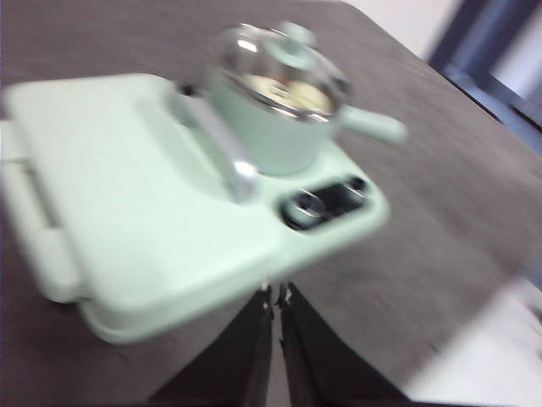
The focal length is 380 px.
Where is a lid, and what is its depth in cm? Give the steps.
Pixel: (273, 65)
Edges: (224, 29), (342, 103)
Span in pixels = sqrt((342 - 224)^2 + (103 - 29)^2) = 139 px
Actual span ≈ 15.6 cm
Distance from the camera = focal length * actual span / span in pixels = 380 * 15.6 / 139 = 42.6 cm
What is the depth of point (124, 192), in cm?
31.7
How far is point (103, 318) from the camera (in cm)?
27.3
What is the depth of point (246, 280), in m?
0.334
